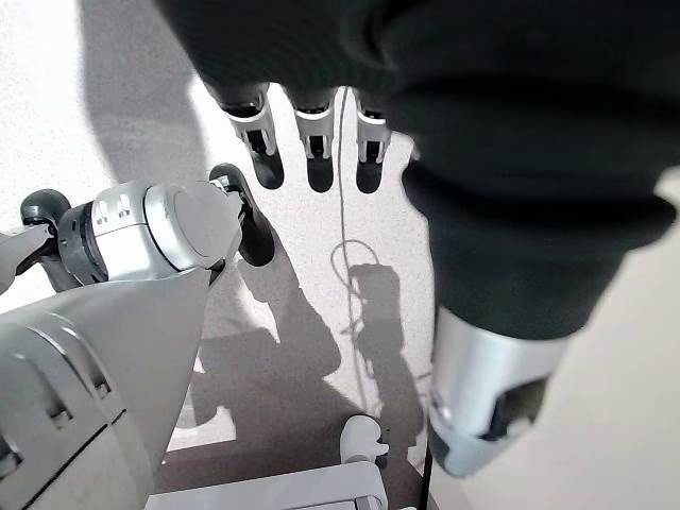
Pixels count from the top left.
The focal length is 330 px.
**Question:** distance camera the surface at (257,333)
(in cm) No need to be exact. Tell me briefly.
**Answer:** Roughly 68 cm.

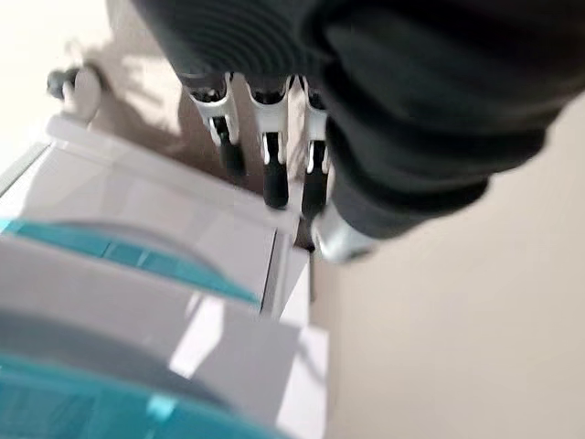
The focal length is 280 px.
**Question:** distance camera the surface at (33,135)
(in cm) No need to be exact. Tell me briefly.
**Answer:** Roughly 55 cm.

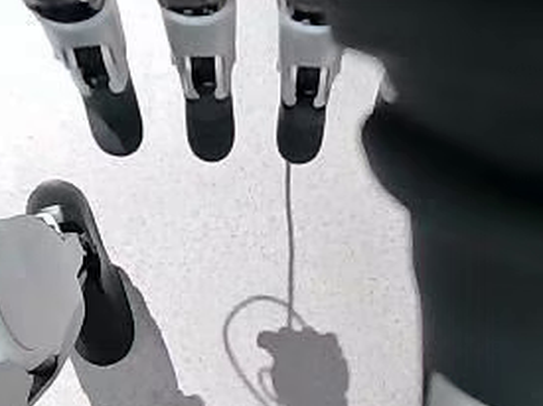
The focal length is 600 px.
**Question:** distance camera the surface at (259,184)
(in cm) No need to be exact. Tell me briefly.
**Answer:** Roughly 66 cm.

